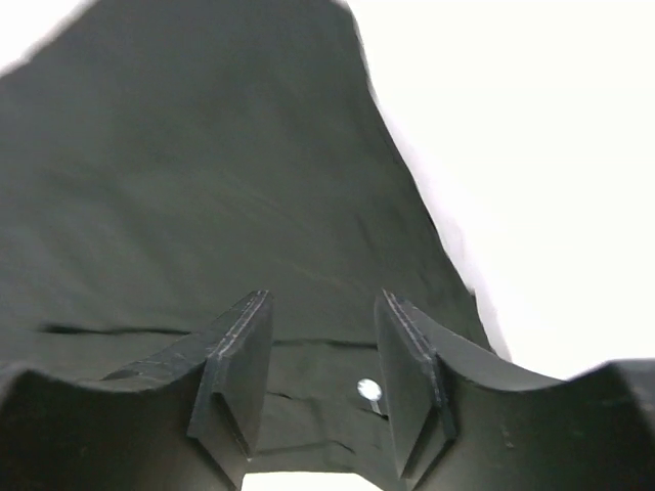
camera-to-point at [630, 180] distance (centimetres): 18.5
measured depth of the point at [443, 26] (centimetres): 17.3
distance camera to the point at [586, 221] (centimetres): 19.7
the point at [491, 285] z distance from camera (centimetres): 22.4
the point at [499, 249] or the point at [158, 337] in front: point at [499, 249]
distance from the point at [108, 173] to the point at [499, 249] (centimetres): 23.1
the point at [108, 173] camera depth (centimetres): 24.3
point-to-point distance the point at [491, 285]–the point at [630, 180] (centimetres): 8.2
